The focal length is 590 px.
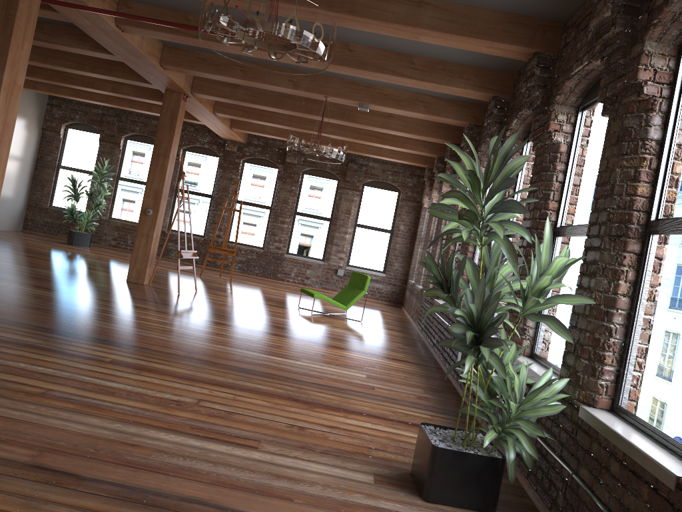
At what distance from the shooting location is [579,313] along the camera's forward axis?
11.3ft

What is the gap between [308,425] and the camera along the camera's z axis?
4.11 meters

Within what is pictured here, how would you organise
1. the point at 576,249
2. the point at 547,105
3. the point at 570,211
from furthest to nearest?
the point at 547,105
the point at 570,211
the point at 576,249

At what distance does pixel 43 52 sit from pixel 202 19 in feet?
24.5

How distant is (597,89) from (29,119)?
43.1 feet

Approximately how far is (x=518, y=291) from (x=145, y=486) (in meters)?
3.16

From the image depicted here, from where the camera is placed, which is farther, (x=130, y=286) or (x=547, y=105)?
(x=130, y=286)

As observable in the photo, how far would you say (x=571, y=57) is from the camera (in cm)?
444

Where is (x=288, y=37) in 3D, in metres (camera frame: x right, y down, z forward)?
(-0.28, -1.02, 3.16)

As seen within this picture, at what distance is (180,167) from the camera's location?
14.3 metres

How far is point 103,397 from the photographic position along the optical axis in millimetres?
3849

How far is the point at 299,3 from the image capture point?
10.4 feet

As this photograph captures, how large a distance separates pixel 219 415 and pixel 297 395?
0.97 metres

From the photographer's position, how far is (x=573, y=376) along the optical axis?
3356 millimetres

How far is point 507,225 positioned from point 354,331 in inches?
229

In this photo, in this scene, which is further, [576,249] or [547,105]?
[547,105]

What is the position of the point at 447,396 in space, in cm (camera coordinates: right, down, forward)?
(104, 164, 579)

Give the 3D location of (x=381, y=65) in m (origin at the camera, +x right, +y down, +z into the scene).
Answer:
(0.43, -1.74, 6.30)

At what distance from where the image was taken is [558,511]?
3.20 m

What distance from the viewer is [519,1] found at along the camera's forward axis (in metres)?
4.57

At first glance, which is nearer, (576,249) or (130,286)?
(576,249)

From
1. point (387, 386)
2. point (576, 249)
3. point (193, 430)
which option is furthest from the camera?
point (387, 386)

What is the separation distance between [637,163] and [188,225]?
1231cm
